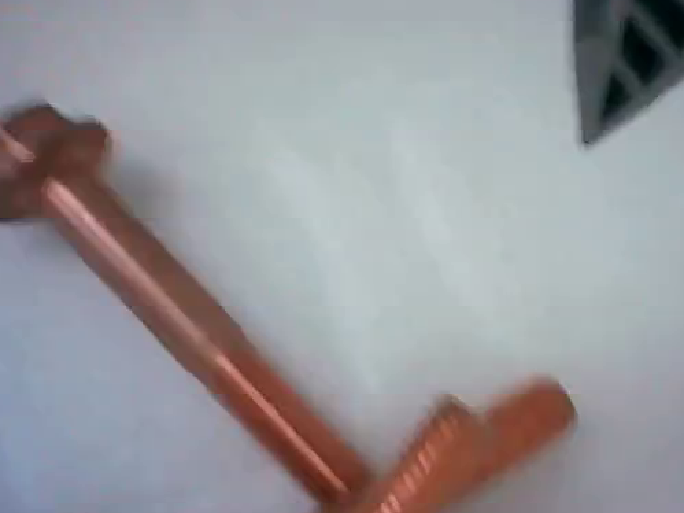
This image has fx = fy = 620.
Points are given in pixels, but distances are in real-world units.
how far is it the spot at pixel <96, 100> to the spot at pixel <66, 77>

1.1 cm.

how far is it the spot at pixel <115, 87> to the spot at pixel <633, 140>

16.4 cm.

distance camera the spot at pixel <633, 140>

19.0 cm.

Give me the depth of the spot at pixel <96, 100>.

20.4 cm.

Checking: how far is the spot at pixel <66, 77> from my camera right now?

20.3 cm.

